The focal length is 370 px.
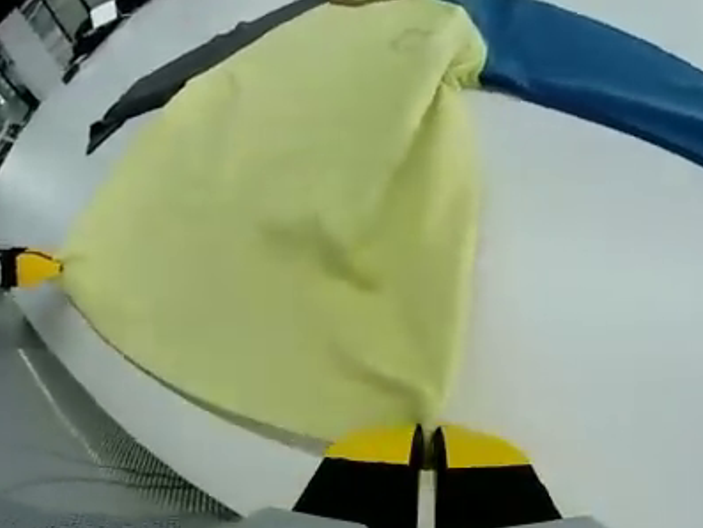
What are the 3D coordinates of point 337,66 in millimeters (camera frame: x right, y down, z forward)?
(-16, -148, 256)

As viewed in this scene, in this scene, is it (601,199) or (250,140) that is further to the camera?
(250,140)

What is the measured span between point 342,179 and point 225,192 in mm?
84

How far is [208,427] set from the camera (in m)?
0.184

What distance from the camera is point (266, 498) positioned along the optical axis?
0.157 meters

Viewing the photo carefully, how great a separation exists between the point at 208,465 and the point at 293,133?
20.7cm

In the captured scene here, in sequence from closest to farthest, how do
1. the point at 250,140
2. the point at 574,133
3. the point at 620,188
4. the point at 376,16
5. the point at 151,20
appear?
the point at 620,188 < the point at 574,133 < the point at 250,140 < the point at 376,16 < the point at 151,20

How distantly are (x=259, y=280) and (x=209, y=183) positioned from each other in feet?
0.304

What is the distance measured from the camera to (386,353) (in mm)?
155

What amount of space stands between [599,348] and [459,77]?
187mm

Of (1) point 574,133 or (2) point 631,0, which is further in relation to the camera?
(2) point 631,0

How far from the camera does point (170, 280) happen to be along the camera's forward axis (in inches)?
8.67

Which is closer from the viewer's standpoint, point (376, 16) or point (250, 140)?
point (250, 140)

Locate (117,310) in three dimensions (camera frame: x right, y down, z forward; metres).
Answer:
(-0.166, 0.034, 0.225)

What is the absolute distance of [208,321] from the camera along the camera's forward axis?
198 mm

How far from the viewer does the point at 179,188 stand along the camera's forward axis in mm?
252

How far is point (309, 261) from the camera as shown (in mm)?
189

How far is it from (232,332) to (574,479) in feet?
0.577

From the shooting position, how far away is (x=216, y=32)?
0.434 meters

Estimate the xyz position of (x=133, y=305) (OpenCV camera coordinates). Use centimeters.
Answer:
(-14.9, 2.9, 22.3)

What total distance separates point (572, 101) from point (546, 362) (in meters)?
0.158

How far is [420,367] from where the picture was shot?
0.482 ft

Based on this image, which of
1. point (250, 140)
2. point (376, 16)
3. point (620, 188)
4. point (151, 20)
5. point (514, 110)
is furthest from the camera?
point (151, 20)
